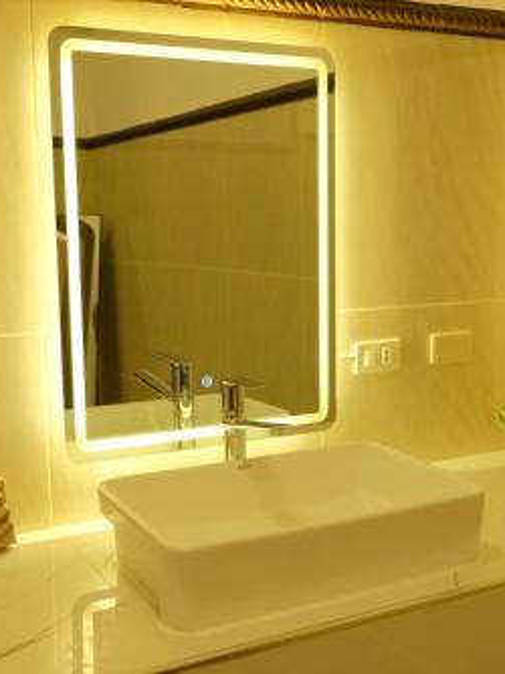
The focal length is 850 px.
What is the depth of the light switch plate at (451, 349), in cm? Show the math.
Endpoints: (427, 347), (473, 347)
Actual size ≈ 10.2 cm
Size in the image = 473 − 427 = 46 px
Distance = focal length × actual size / size in the image = 850 × 10.2 / 46 = 188.5 cm
